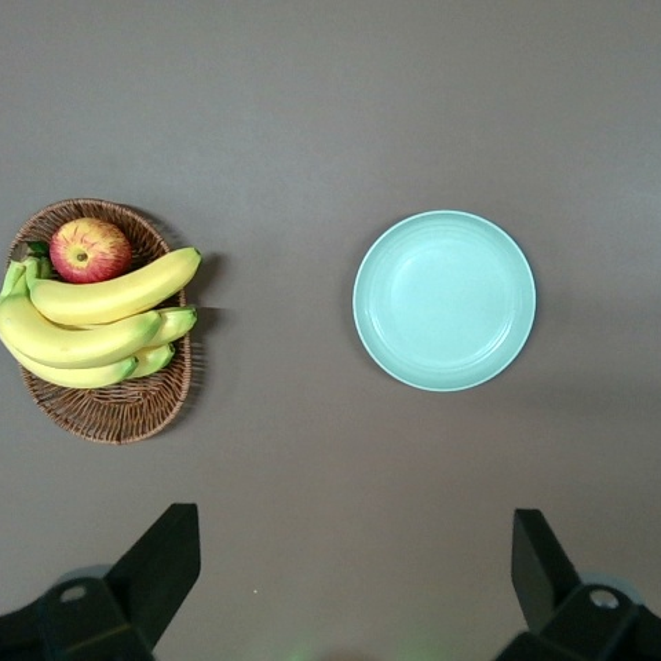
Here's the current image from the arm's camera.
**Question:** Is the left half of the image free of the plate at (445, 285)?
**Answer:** yes

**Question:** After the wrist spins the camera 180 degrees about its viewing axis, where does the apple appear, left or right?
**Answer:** right

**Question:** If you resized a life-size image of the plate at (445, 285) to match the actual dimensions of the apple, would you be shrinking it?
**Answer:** yes

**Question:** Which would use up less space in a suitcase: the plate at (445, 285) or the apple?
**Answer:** the apple

